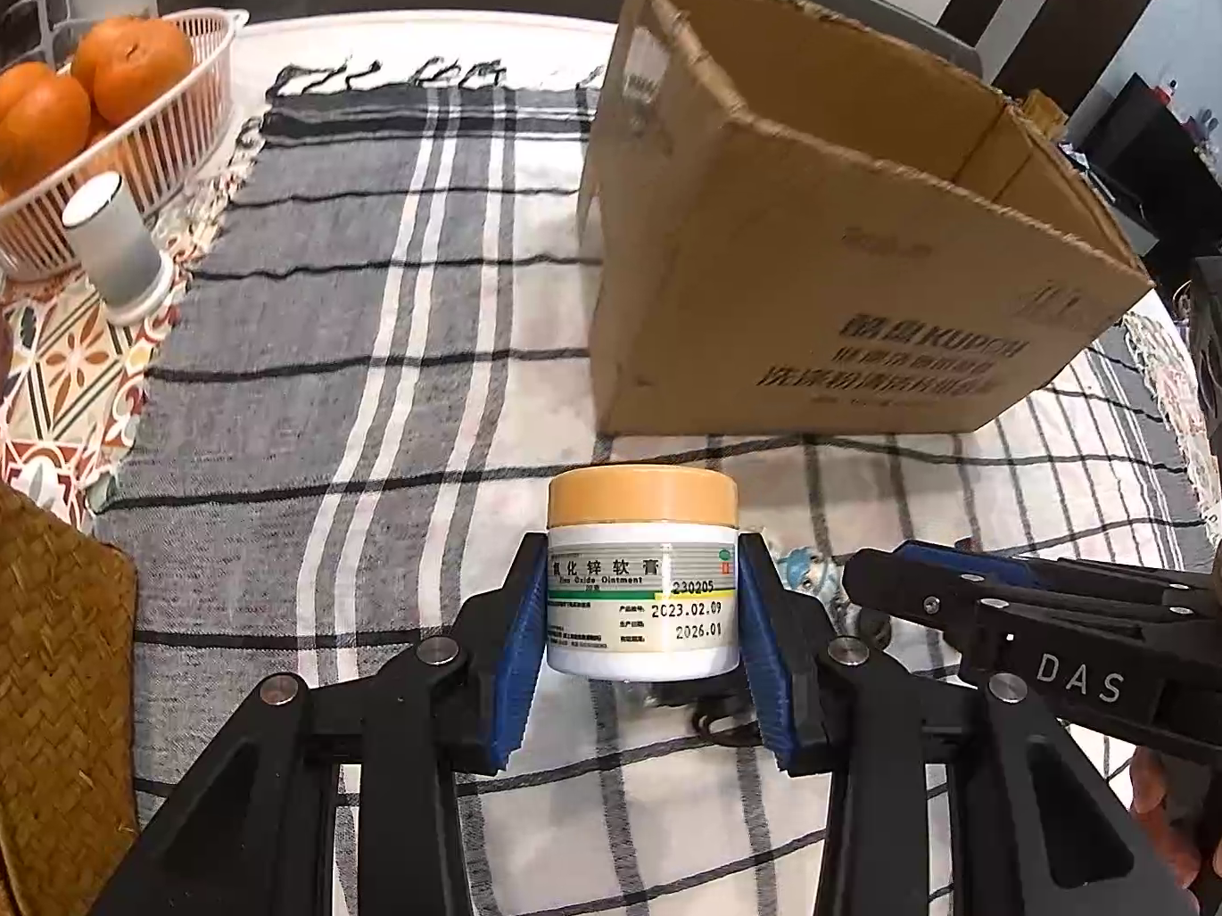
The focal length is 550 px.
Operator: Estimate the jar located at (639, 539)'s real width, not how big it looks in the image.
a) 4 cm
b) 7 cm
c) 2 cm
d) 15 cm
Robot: a) 4 cm
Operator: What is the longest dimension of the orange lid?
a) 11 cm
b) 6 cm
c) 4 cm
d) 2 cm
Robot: c) 4 cm
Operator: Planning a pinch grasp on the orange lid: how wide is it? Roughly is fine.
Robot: 1 cm.
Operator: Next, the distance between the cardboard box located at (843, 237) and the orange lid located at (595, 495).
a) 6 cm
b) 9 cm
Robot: b) 9 cm
